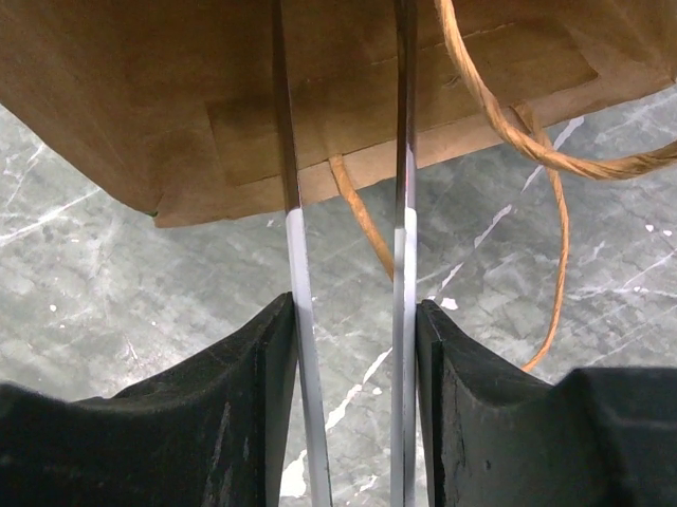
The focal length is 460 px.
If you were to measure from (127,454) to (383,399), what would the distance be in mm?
201

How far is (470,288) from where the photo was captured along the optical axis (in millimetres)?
243

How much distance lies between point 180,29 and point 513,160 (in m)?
0.175

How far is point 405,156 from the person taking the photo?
0.537ft

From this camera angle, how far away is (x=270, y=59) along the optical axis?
0.184m

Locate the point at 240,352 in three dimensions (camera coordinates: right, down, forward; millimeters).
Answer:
(-20, 21, 99)

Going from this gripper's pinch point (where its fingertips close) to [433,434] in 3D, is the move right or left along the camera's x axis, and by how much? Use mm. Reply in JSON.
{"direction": "right", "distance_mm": 17}

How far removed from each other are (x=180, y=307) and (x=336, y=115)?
136mm

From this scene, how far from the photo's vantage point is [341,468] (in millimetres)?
239

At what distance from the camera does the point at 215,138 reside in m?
0.177

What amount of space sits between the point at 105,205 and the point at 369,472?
0.653 feet

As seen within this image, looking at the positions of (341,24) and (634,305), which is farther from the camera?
(634,305)

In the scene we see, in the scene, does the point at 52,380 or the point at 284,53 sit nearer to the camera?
the point at 284,53

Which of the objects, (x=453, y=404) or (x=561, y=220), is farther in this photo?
(x=561, y=220)

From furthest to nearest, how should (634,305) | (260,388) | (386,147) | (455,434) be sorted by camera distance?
(634,305) > (386,147) > (260,388) > (455,434)

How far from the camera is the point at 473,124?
0.565 feet

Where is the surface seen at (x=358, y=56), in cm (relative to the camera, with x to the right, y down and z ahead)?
(0.8, -7.9, 18.4)

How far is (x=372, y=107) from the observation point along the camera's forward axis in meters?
0.176

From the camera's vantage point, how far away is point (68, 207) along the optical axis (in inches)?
10.04

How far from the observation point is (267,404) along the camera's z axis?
111mm

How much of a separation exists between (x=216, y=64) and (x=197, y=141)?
33mm

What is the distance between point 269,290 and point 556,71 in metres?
0.170

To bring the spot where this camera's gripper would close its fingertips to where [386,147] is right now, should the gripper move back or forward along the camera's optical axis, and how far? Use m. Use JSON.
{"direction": "forward", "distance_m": 0.021}

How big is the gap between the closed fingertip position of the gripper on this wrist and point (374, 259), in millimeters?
99

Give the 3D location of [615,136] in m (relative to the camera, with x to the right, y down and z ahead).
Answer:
(0.157, -0.066, 0.246)

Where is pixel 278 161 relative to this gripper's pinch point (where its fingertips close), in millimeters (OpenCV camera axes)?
(-29, -53, 25)

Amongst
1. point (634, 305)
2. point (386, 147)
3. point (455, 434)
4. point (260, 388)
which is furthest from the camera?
point (634, 305)
